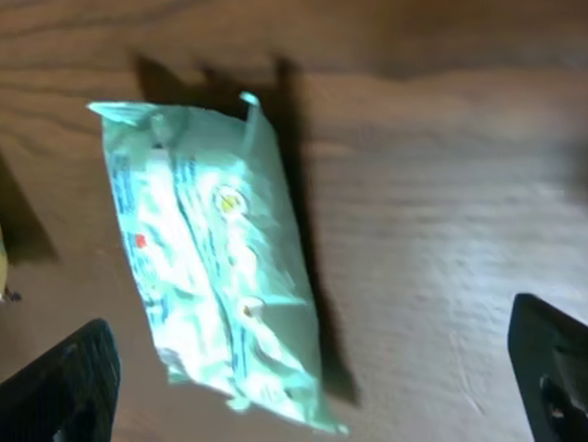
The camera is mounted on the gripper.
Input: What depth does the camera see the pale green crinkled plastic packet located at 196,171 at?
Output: Estimated at 14.5 cm.
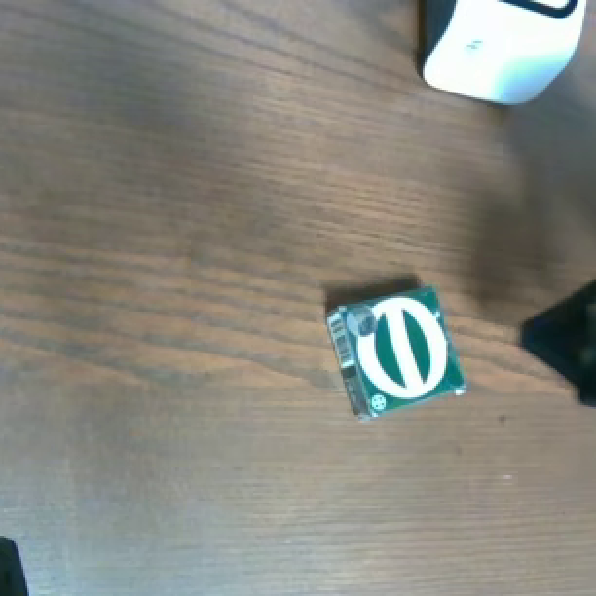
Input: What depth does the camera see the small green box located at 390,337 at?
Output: Estimated at 34.8 cm.
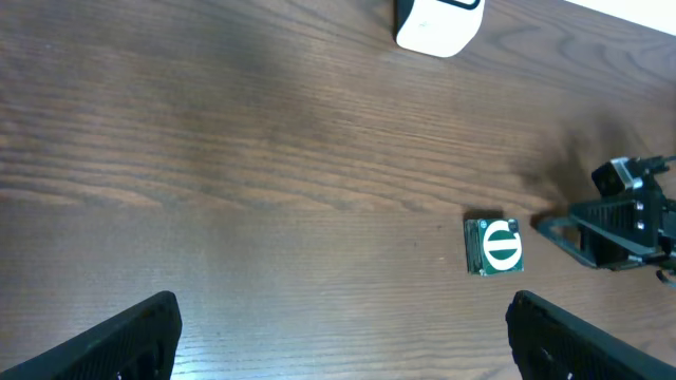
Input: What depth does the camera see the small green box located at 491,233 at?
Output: Estimated at 38.7 cm.
